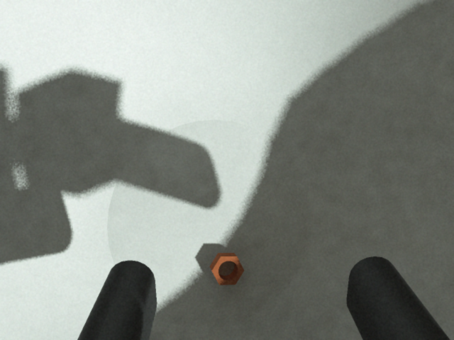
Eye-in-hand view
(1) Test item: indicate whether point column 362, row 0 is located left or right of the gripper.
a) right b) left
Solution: a) right
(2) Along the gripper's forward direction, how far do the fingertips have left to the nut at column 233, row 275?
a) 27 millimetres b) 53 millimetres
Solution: a) 27 millimetres
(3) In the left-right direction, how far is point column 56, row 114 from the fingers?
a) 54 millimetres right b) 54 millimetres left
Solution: b) 54 millimetres left
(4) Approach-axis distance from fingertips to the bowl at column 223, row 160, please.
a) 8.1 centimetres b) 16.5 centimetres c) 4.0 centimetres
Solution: c) 4.0 centimetres
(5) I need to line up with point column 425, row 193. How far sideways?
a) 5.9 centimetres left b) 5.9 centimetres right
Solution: b) 5.9 centimetres right
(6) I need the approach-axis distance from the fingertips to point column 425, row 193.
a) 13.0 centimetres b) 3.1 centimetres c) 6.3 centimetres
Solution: b) 3.1 centimetres
